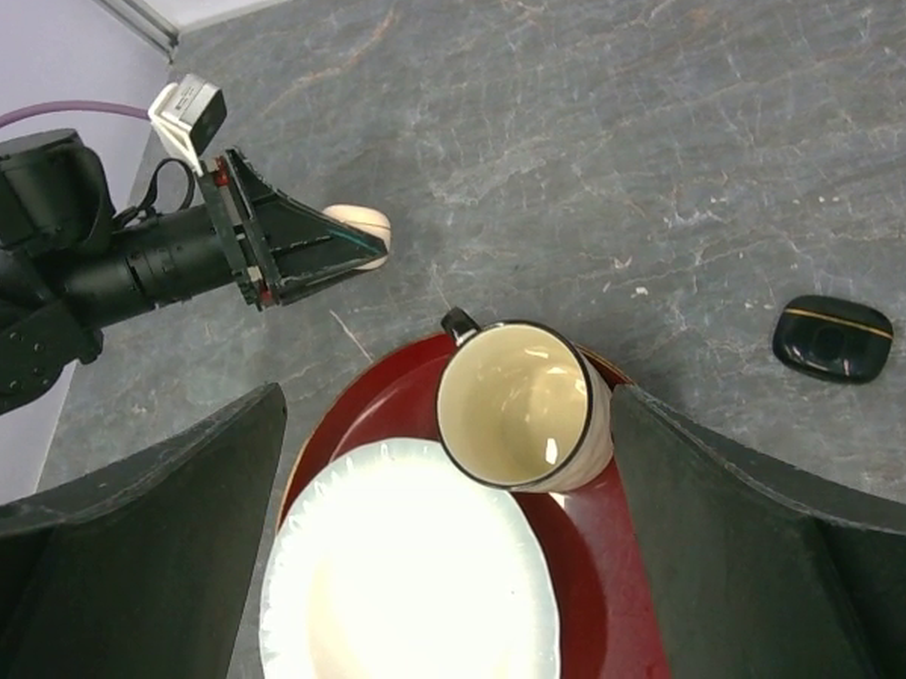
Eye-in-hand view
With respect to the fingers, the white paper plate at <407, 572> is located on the left.
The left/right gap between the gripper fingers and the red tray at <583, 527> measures 80 mm to the right.
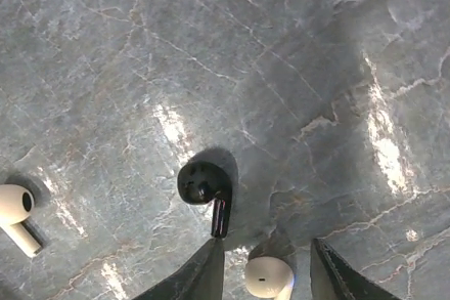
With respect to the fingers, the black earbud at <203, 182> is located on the left.
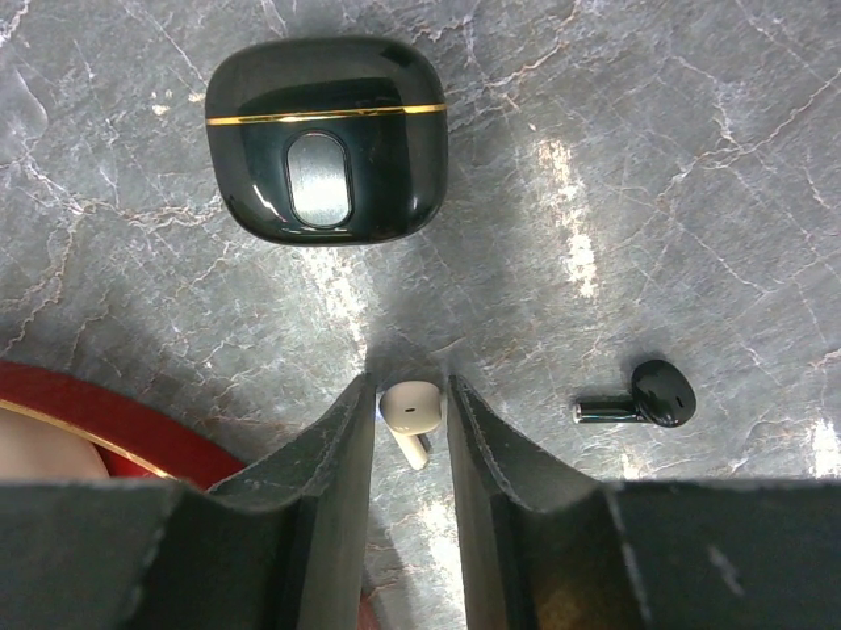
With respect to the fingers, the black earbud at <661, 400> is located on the right.
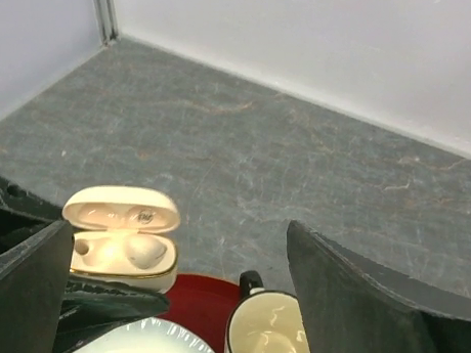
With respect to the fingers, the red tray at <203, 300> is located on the right.
